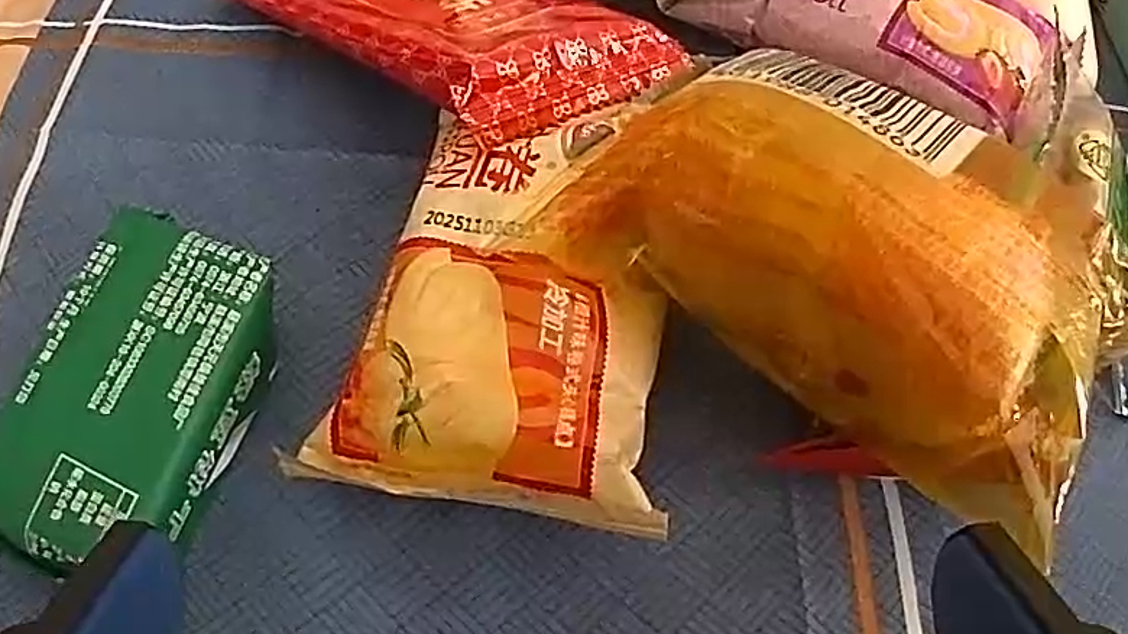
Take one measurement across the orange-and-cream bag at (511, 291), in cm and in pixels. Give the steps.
Physical size ≈ 6.8 cm
Edge pixels: (475, 501), (538, 135)
Size in pixels = √((538 − 475)² + (501 − 135)²) = 371 px
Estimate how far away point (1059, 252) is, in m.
0.12
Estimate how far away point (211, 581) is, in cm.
15.0
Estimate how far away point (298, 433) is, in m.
0.17
